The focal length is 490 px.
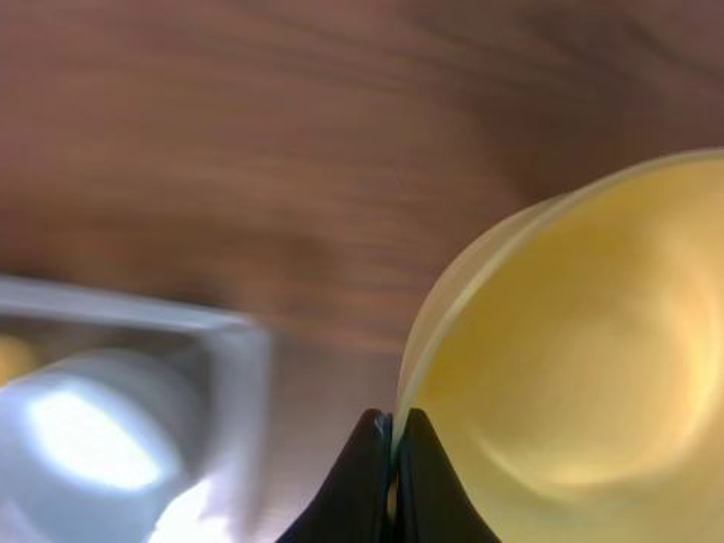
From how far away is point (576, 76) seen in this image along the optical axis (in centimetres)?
37.0

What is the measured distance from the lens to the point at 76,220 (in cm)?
36.0

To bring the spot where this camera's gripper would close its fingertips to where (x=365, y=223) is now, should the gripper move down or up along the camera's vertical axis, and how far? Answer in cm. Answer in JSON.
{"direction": "up", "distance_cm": 6.9}

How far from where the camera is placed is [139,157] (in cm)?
36.5

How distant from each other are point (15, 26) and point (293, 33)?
0.20 metres

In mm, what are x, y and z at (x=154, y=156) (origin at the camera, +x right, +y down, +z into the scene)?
(-151, -84, 365)

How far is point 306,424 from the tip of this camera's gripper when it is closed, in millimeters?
264

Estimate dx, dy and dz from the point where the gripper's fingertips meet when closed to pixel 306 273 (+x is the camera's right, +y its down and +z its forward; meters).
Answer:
(-0.044, -0.033, 0.261)

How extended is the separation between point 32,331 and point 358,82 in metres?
0.29

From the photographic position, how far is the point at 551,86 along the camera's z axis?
0.37m

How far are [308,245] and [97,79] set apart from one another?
200mm

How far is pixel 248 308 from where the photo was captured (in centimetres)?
35.4

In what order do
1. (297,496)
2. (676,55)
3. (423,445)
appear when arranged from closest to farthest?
(423,445), (297,496), (676,55)

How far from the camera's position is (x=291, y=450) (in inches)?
13.52

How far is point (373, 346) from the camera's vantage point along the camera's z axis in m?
0.35

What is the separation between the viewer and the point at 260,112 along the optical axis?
1.207 feet

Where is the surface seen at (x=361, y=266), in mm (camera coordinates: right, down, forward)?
(0, -4, 356)

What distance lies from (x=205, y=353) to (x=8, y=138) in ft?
0.70

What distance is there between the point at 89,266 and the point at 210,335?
99mm

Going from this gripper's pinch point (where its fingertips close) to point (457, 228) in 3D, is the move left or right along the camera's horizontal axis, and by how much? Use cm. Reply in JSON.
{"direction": "right", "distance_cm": 6.6}

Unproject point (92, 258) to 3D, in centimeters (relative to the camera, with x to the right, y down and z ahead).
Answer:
(-19.1, -0.9, 35.7)

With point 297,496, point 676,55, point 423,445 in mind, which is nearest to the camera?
point 423,445

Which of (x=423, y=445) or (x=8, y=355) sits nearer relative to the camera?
(x=423, y=445)

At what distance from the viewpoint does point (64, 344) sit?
351 millimetres

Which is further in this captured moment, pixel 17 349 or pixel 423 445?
pixel 17 349

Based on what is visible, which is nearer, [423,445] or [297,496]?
[423,445]

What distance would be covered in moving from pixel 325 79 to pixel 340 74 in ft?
0.04
